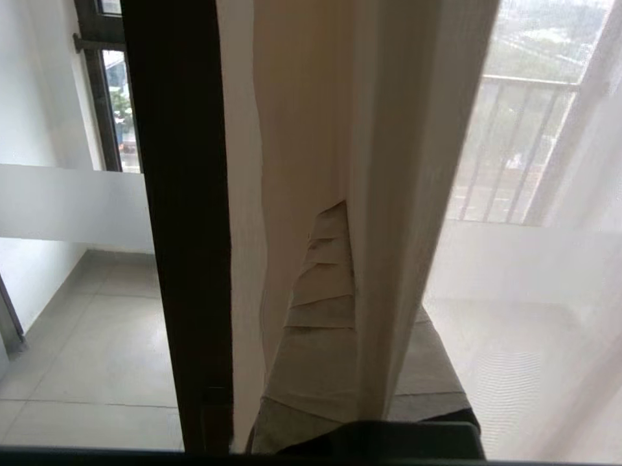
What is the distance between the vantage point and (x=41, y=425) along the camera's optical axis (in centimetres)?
142.4

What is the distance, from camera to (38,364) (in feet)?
5.29

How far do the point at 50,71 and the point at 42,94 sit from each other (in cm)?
9.7

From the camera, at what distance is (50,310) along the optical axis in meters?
1.81

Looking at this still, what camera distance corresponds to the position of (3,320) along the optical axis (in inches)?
59.36

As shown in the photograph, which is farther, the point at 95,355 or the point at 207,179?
the point at 95,355

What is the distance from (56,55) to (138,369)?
1.27m

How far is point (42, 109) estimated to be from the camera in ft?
5.54

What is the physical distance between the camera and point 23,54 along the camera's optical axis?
5.095 ft

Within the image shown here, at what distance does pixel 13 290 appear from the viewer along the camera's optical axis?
5.134 ft

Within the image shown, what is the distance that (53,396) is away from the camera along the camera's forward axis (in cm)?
151.4

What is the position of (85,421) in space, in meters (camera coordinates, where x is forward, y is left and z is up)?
(1.447, 0.783, -0.657)

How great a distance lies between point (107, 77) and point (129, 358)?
119.5 centimetres

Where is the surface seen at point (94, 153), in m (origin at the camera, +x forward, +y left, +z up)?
(1.881, 0.968, 0.356)

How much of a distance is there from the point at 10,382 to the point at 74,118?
1063mm

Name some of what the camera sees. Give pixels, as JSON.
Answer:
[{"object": "sheer", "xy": [577, 227]}, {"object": "beige curtain", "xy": [299, 130]}]
